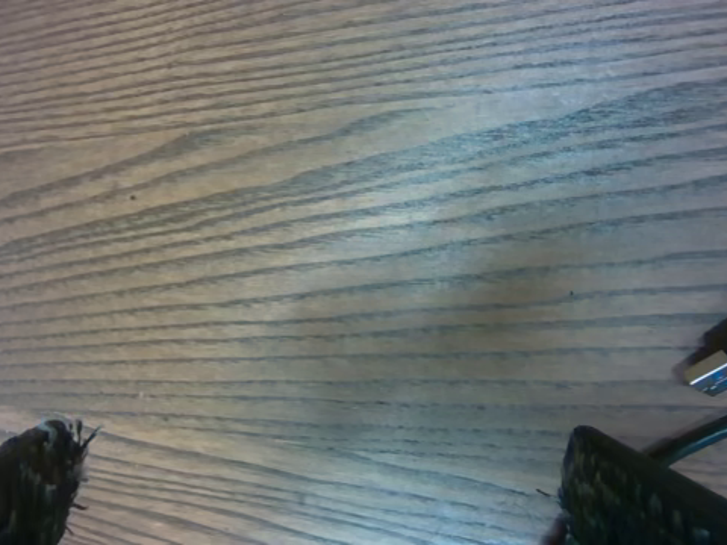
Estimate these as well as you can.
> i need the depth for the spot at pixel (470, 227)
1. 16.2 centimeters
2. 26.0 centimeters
1. 16.2 centimeters
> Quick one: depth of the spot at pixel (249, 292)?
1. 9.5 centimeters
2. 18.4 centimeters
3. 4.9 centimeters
2. 18.4 centimeters
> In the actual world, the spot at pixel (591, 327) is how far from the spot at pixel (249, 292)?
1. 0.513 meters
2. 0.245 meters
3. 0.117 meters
3. 0.117 meters
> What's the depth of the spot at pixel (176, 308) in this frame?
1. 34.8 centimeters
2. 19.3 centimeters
2. 19.3 centimeters
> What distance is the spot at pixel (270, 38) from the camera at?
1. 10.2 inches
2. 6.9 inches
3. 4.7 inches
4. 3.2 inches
2. 6.9 inches
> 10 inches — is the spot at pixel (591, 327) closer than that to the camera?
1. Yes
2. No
1. Yes
